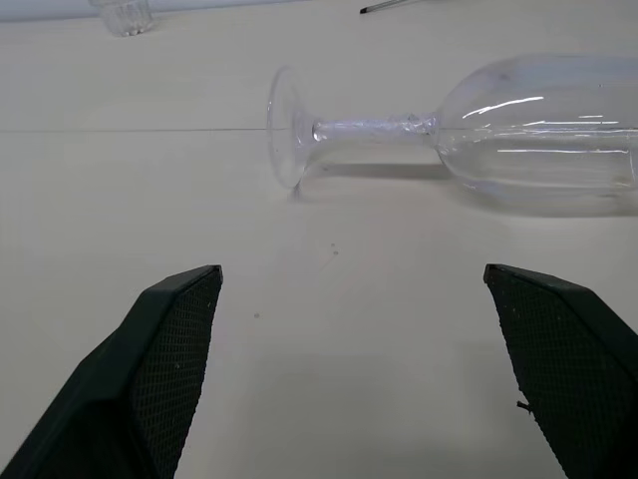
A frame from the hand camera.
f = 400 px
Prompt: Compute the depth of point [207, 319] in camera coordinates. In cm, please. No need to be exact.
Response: 9 centimeters

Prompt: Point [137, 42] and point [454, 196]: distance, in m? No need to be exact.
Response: 0.48 meters

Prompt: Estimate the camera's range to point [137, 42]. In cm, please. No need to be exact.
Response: 51 centimeters

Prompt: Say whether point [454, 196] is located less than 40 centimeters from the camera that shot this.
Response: Yes

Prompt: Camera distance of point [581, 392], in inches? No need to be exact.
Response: 3 inches

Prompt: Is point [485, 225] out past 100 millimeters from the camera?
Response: Yes

